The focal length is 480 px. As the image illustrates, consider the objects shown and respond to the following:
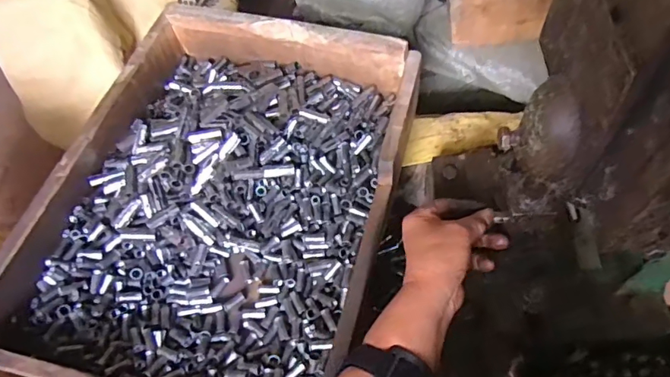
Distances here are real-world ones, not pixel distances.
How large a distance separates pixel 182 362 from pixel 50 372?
0.111 meters

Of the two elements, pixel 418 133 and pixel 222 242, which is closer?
pixel 222 242

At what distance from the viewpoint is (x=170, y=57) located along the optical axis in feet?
2.120

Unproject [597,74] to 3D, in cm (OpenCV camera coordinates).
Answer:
(16.1, -7.0, 28.9)

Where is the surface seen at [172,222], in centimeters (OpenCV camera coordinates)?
(-17.9, 3.8, 54.3)

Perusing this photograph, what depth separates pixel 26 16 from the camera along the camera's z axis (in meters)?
0.743

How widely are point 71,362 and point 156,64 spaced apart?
35.6 cm

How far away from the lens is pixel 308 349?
1.575ft

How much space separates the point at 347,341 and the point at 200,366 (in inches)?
5.89

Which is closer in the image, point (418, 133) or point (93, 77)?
point (418, 133)

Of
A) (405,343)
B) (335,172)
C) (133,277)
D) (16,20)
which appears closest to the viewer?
(405,343)

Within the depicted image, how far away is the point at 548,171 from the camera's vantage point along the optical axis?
350 mm

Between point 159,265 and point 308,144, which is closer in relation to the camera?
point 159,265

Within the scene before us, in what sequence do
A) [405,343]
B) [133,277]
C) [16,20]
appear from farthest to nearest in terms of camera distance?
1. [16,20]
2. [133,277]
3. [405,343]

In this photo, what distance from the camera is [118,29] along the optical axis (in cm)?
80.3

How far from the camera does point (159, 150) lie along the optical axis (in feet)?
1.801

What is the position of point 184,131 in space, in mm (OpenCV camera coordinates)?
(-171, -64, 561)

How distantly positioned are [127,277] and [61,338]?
0.268ft

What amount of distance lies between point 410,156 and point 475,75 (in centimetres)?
19.6

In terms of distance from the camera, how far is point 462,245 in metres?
0.416

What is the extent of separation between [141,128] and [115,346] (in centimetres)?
23.9

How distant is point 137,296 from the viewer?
1.710 ft

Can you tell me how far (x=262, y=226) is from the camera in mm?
566
